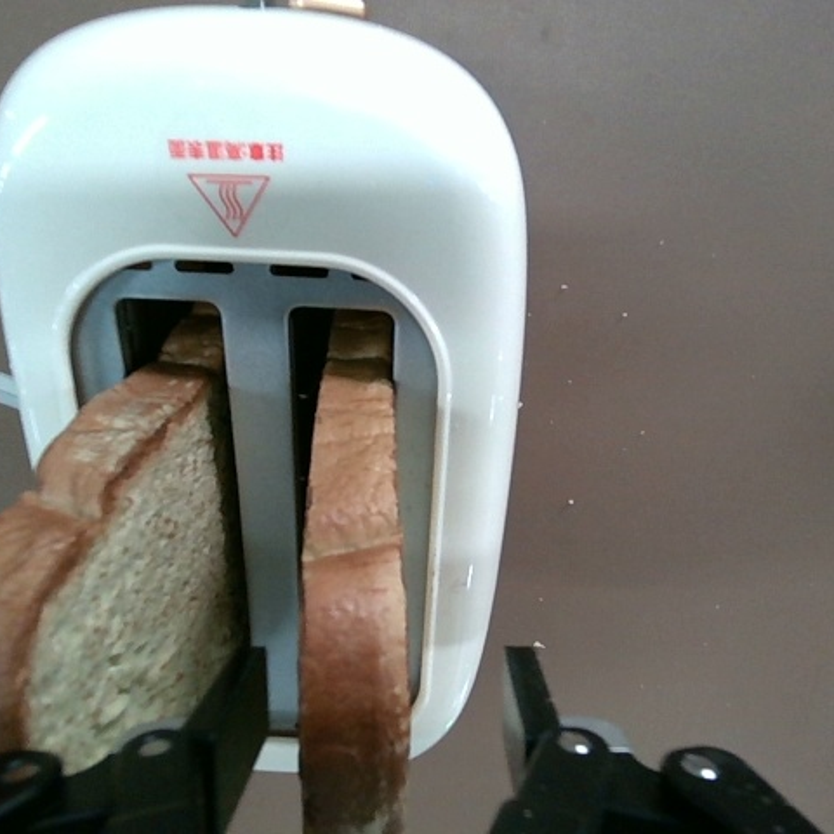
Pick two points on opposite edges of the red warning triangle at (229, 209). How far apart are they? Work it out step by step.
Physical span ≈ 1.2 cm
Edge pixels: (229, 174), (229, 231)
Span in pixels = 231 - 174 = 57 px
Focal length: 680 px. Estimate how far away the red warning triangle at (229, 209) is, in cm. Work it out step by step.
Distance = focal length * physical span / span in pixels = 680 * 1.2 / 57 = 14.3 cm
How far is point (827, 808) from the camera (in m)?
0.46
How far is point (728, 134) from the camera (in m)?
0.28
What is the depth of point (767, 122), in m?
0.28
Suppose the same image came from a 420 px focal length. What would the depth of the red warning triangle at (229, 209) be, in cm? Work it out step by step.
Distance = focal length * physical span / span in pixels = 420 * 1.2 / 57 = 8.8 cm
